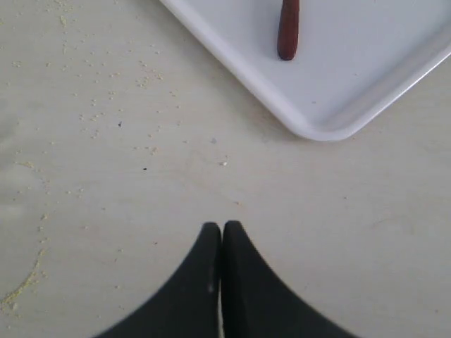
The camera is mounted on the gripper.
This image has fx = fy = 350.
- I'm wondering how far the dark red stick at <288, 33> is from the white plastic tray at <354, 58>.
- ~5.4 cm
